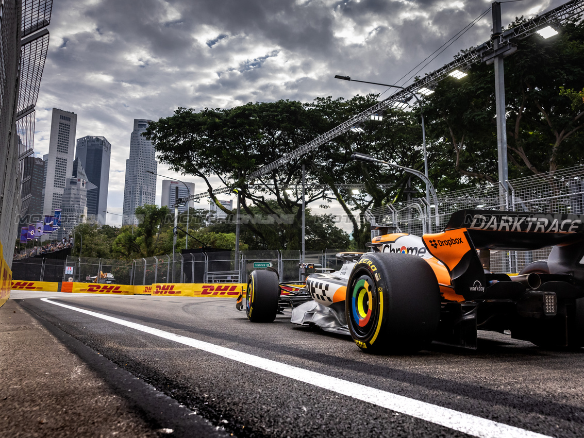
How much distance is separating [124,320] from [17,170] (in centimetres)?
491

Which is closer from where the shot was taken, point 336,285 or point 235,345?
point 235,345

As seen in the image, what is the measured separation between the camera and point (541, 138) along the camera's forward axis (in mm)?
17369

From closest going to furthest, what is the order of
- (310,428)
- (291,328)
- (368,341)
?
1. (310,428)
2. (368,341)
3. (291,328)

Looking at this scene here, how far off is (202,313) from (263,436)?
637 centimetres

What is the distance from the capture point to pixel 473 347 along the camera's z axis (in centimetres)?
261

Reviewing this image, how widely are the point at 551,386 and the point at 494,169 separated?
22719 millimetres

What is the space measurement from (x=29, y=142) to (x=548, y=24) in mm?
13640

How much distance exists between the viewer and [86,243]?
67915 mm

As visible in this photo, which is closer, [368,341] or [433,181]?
[368,341]

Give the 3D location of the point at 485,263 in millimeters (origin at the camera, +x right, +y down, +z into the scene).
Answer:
(1647, 375, 3467)

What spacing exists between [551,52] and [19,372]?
19260 millimetres

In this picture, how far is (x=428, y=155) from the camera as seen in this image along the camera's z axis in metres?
26.3

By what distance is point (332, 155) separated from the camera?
1123 inches

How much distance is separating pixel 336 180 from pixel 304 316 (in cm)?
2521

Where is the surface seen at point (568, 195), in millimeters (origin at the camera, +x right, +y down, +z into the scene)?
(6218, -540, 9089)

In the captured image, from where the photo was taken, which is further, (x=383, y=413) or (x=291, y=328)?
(x=291, y=328)

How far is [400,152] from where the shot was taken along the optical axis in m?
27.2

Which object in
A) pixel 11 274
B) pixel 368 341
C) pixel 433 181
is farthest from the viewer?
pixel 433 181

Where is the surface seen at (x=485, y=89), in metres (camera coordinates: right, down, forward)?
(8.17, -5.45, 17.16)

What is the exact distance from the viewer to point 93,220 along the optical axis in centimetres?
7765

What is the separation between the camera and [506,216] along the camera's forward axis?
263cm

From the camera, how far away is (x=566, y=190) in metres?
9.19
